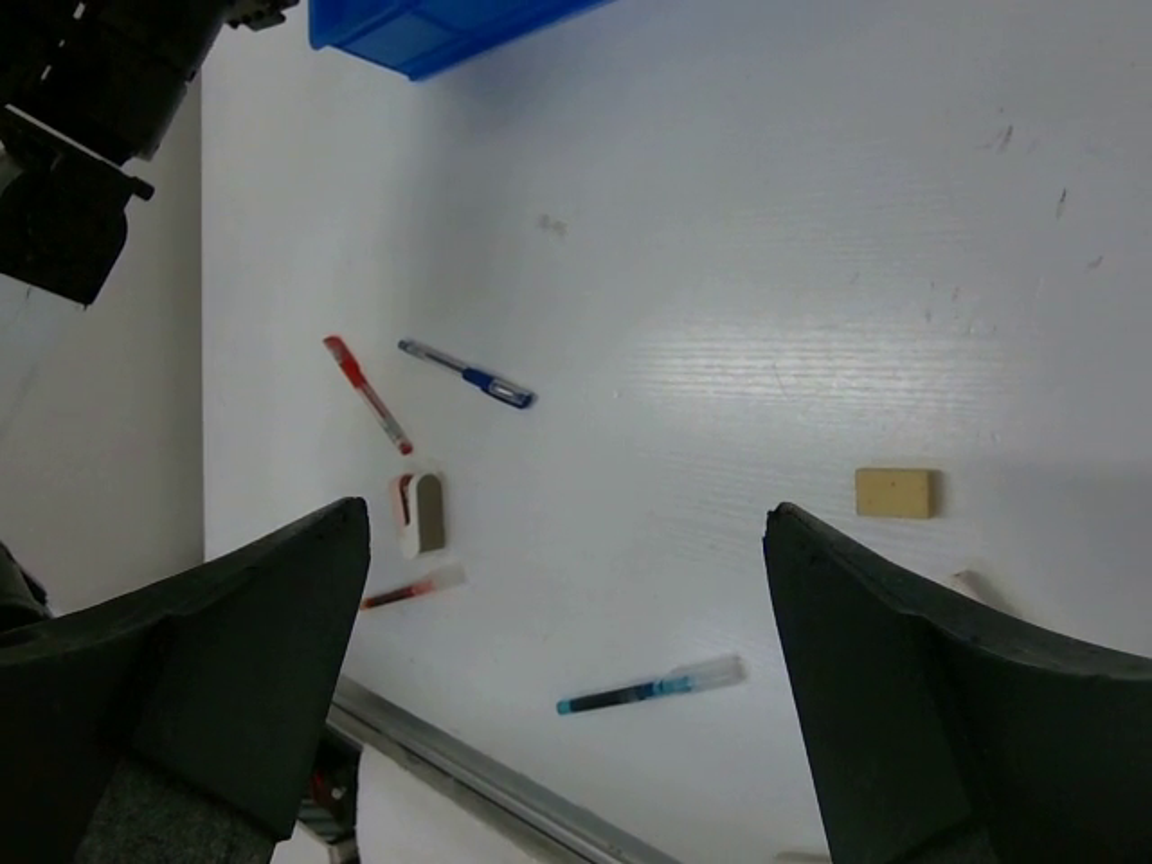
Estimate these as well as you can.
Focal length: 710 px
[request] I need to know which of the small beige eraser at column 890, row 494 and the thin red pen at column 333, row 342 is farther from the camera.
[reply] the thin red pen
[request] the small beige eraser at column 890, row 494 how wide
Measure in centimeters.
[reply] roughly 2.1 centimeters
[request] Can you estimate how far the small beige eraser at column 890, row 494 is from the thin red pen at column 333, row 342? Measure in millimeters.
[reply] roughly 489 millimeters
